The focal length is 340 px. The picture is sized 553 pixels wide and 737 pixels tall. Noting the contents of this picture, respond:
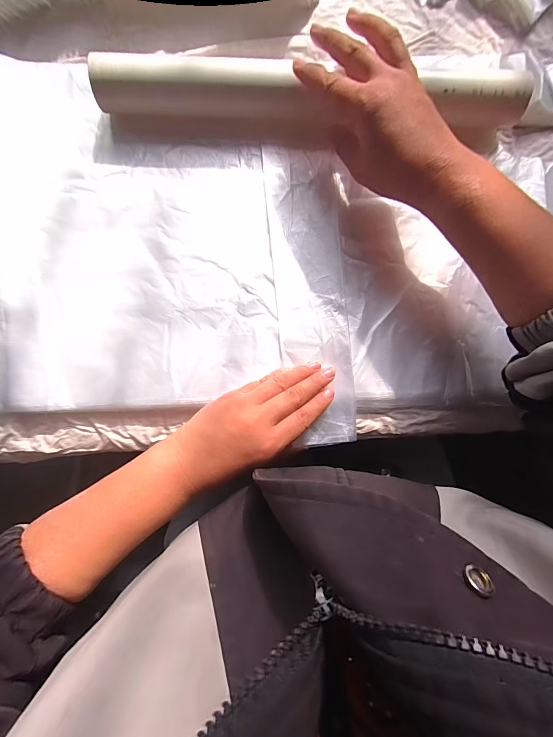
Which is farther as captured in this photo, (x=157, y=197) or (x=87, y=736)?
(x=157, y=197)

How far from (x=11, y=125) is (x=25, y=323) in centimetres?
17.9

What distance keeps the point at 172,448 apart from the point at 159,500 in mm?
38

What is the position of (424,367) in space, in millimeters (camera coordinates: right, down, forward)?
(135, -1, 310)

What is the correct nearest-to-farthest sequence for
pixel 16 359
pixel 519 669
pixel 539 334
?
pixel 519 669 < pixel 539 334 < pixel 16 359

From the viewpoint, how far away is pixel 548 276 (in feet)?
0.712

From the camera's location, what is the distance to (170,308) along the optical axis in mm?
305

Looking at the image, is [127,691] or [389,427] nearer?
[127,691]

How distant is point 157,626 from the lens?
0.562 feet

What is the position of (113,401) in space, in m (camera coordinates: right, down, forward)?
(-0.145, 0.029, 0.303)

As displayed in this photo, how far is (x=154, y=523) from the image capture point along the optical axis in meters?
0.248

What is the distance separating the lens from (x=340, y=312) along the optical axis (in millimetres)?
309

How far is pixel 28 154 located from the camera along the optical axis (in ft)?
0.992

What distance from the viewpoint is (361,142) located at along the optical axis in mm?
253

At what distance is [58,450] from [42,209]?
0.217 metres

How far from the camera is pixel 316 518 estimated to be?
14.9 cm

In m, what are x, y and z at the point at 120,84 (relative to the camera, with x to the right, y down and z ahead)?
(-0.129, -0.234, 0.280)

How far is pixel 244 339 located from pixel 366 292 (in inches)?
4.75

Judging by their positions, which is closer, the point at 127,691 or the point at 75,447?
the point at 127,691

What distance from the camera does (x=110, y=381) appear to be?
30.1 cm

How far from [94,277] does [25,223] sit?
7.5 centimetres

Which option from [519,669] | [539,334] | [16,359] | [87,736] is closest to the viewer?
[519,669]

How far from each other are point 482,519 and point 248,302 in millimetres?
247
